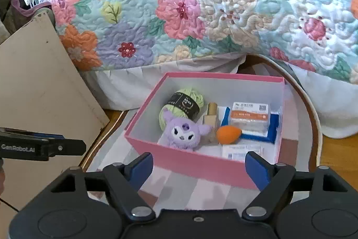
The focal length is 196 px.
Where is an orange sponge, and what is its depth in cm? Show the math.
Location: (228, 134)
Endpoints: (215, 135), (241, 134)
Apparent size = √((241 - 215)² + (135 - 134)²) = 26 px
Physical size ≈ 5.3 cm
Distance from the camera = focal length × physical size / apparent size = 196 × 5.3 / 26 = 40.0 cm
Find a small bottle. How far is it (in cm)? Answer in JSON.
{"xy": [211, 117], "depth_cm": 43.4}
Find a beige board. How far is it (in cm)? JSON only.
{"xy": [31, 87], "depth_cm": 31.4}
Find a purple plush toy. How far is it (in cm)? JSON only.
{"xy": [184, 133], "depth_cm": 39.0}
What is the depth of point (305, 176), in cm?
7.9
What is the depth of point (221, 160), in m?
0.280
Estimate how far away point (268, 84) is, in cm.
38.5
